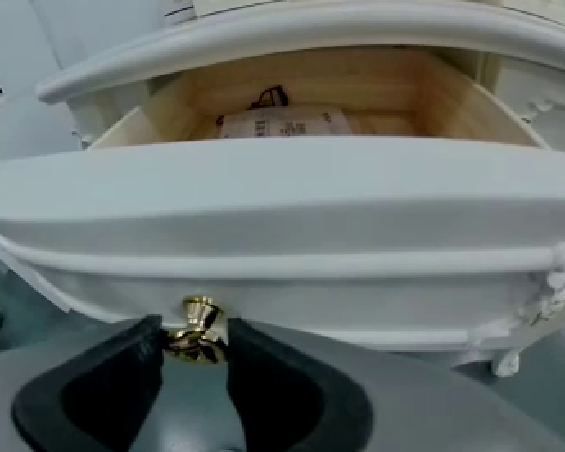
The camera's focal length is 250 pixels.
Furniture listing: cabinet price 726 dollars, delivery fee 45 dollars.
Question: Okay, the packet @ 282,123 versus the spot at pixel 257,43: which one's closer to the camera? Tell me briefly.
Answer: The spot at pixel 257,43 is in front.

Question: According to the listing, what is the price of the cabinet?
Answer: The cabinet is priced at 726 dollars.

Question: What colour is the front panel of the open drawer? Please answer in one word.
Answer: White

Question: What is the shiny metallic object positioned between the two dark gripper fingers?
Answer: It is a knob attached to the front of the drawer.

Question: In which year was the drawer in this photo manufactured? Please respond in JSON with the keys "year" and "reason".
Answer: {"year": null, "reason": "The year of manufacture cannot be determined from the photo."}

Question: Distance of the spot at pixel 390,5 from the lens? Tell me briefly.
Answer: Roughly 13.2 centimeters.

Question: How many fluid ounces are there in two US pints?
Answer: 32 US fluid ounces

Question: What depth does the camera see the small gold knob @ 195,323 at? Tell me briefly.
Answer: Somewhere near 10.6 centimeters.

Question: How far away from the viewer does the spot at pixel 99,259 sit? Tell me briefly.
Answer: About 8.8 centimeters from the camera.

